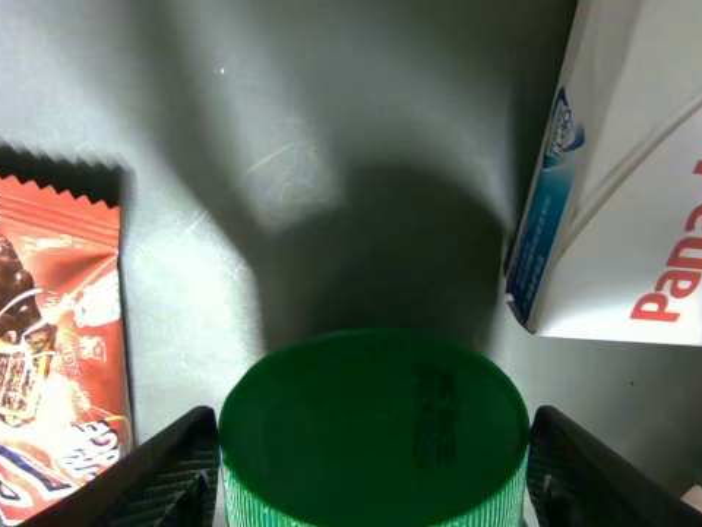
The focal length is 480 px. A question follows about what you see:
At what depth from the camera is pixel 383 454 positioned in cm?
8.6

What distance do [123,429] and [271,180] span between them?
0.084 metres

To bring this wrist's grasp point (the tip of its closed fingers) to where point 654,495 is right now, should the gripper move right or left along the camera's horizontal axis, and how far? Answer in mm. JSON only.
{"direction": "right", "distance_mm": 37}

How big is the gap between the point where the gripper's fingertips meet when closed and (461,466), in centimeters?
2.1

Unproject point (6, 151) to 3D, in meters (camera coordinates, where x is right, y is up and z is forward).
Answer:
(-0.075, 0.024, 0.106)

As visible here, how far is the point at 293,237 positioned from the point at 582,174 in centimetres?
6.6

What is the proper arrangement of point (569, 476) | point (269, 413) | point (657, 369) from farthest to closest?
point (657, 369) > point (269, 413) > point (569, 476)

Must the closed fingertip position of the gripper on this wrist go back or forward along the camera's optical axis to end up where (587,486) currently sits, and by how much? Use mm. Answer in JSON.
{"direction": "back", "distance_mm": 28}

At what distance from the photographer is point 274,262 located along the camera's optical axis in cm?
12.1

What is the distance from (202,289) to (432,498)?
0.077 meters

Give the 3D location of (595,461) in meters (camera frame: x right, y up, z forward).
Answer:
(0.036, -0.029, 0.068)

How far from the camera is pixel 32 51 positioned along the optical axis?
96 millimetres

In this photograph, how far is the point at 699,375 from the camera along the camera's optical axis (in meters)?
0.139

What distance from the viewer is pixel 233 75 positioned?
0.324 feet

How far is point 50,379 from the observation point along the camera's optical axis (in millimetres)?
117

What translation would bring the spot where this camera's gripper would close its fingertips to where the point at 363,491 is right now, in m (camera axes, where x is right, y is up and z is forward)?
(0.000, -0.004, -0.016)

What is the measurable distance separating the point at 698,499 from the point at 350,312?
0.418ft

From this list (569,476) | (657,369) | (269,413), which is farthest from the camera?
(657,369)

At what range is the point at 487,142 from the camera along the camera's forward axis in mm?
105

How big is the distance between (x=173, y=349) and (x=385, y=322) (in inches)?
2.37

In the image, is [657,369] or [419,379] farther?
[657,369]

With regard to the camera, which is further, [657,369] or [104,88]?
[657,369]

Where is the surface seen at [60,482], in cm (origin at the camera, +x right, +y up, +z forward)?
(-8.0, -6.0, 13.3)

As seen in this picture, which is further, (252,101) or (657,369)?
(657,369)

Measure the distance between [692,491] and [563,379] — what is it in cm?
6.0

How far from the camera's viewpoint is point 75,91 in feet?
0.328

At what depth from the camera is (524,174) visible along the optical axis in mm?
109
